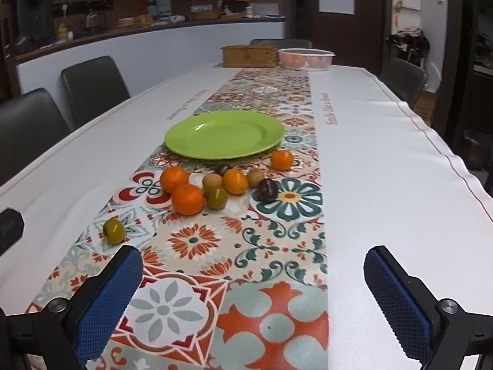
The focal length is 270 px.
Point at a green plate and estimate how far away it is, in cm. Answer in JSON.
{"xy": [218, 134], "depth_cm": 52.5}
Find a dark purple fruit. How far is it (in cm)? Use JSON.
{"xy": [268, 190], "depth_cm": 33.9}
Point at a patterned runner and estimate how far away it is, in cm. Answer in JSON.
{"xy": [218, 345], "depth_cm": 18.3}
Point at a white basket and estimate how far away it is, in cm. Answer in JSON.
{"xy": [302, 60], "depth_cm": 115.4}
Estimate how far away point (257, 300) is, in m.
0.221
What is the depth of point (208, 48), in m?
2.146
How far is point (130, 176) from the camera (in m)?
0.408
